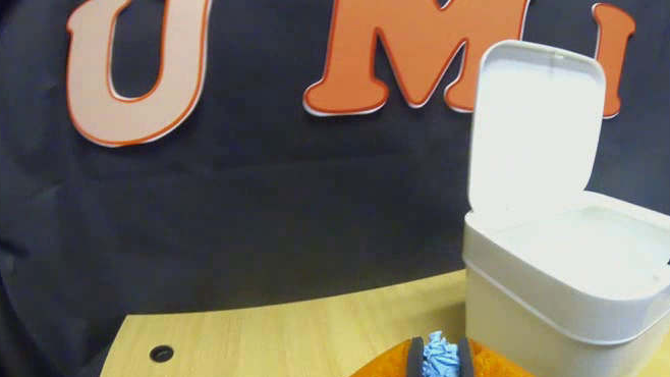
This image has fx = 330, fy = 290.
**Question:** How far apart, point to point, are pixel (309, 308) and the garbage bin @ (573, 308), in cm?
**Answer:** 53.4 centimetres

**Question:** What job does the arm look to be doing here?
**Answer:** It looks like it's putting a crumpled piece of trash into the bin.

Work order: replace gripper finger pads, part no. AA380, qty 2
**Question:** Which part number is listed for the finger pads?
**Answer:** The part number is AA380.

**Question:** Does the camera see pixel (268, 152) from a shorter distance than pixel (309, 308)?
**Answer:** Yes

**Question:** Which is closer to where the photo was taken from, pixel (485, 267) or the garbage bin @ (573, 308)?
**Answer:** The garbage bin @ (573, 308)

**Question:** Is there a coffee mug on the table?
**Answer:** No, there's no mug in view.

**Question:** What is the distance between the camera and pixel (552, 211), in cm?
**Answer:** 31.1 centimetres

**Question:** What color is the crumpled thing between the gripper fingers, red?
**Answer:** No, it's light blue.

